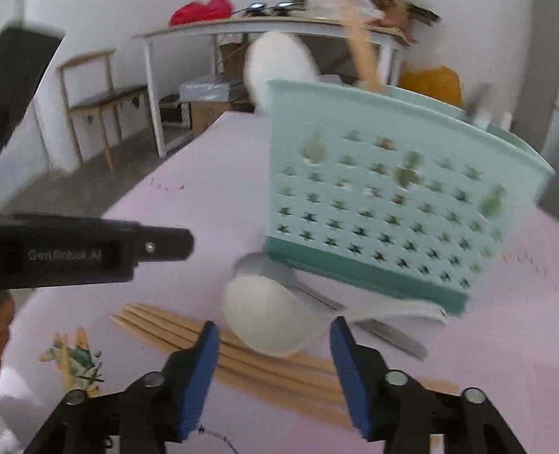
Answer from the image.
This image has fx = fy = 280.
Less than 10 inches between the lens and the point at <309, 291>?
Yes.
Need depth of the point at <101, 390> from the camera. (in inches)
5.4 inches.
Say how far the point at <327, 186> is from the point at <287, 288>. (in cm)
8.7 centimetres.
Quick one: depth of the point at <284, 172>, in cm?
18.5 centimetres.
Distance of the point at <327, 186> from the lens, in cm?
18.0 centimetres.
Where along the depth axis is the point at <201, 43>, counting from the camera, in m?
1.847 metres.
